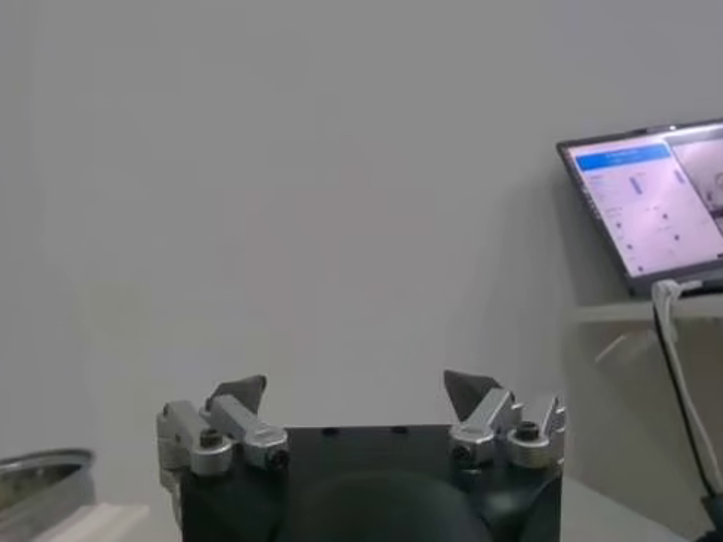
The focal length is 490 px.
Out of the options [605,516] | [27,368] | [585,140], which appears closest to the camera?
[605,516]

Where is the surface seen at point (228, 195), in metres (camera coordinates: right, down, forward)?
(-0.177, -0.101, 0.648)

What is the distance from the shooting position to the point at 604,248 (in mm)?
672

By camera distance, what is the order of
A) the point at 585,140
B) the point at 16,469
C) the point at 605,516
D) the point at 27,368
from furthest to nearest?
the point at 585,140 → the point at 27,368 → the point at 605,516 → the point at 16,469

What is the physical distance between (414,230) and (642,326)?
0.313m

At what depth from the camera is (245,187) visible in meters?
0.654

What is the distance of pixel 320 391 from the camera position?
2.121 feet

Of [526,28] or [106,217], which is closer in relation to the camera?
[106,217]

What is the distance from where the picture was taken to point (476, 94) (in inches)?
28.85

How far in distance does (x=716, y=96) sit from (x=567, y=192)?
327 millimetres

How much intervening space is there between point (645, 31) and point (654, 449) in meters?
0.652

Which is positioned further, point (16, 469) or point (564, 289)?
point (564, 289)

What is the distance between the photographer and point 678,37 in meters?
0.817

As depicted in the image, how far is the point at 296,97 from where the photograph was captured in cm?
68.1

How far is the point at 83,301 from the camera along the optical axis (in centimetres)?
60.6

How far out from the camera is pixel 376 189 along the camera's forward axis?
687 mm

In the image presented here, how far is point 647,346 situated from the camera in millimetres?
631

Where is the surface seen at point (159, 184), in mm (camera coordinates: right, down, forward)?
(-266, -113, 634)

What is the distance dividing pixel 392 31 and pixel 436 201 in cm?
25.9

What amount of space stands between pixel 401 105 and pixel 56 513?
0.623 metres

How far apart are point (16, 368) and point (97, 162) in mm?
278

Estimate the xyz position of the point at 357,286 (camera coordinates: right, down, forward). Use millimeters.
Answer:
(-7, 21, 668)

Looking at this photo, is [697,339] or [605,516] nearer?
[605,516]
